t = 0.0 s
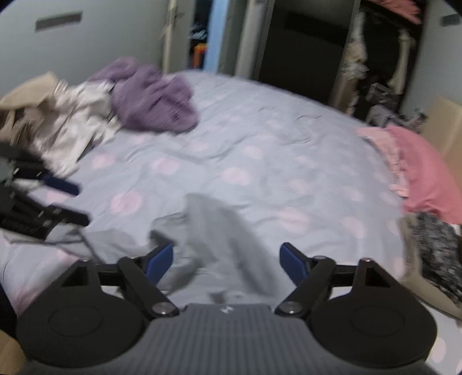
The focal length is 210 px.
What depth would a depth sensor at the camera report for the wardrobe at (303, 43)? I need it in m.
Looks like 1.8 meters.
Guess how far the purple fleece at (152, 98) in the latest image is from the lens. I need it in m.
Approximately 0.6 meters.
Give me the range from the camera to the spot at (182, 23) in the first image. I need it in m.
About 1.8 meters.
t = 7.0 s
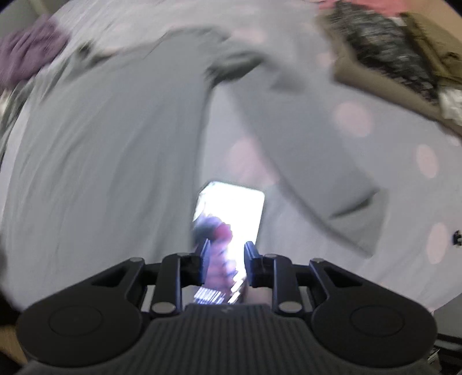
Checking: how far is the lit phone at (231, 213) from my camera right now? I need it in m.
0.3 meters, roughly.
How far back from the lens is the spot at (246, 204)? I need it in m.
0.3 meters, roughly.
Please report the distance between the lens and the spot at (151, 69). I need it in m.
It's 0.3 meters away.
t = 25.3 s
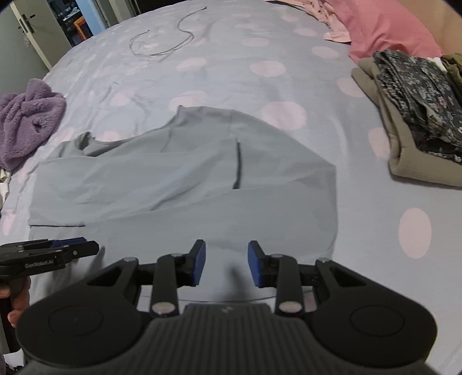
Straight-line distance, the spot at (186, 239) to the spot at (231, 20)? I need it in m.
It comes to 0.7 meters.
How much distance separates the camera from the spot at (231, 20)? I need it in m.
The spot at (231, 20) sits about 0.6 meters away.
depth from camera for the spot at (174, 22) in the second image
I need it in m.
Its depth is about 0.4 meters.
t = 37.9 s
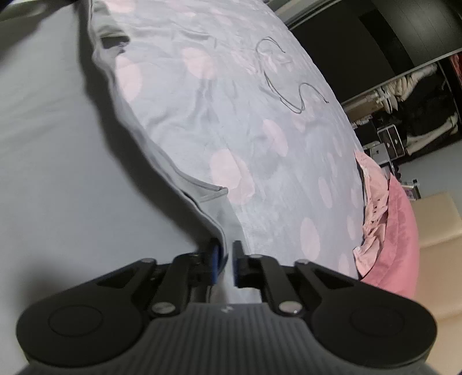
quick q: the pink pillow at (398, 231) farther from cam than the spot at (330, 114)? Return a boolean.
false
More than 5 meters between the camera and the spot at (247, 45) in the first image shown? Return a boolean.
false
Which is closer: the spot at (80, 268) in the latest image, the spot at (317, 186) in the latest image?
That would be the spot at (80, 268) in the latest image.
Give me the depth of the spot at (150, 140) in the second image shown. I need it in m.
Roughly 0.3 meters.
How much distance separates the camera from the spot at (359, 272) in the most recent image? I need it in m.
The camera is 0.5 meters from the spot at (359, 272) in the most recent image.
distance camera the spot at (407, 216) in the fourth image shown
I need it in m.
About 0.6 meters from the camera.
